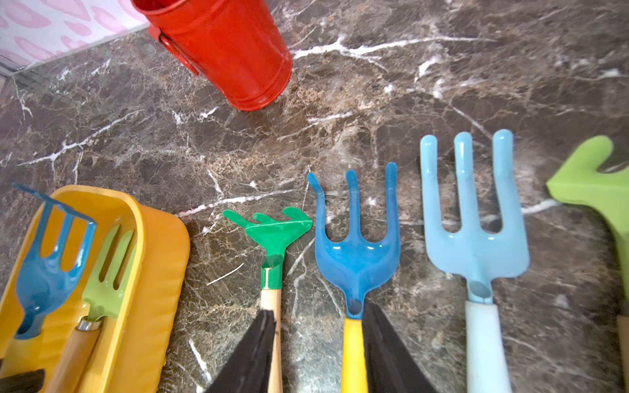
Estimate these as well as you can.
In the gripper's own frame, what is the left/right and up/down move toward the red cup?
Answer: left by 0.080 meters, up by 0.118 meters
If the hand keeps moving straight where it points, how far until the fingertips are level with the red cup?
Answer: 0.154 meters
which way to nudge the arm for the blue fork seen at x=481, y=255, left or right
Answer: right
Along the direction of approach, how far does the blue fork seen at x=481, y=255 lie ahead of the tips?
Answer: 0.064 meters
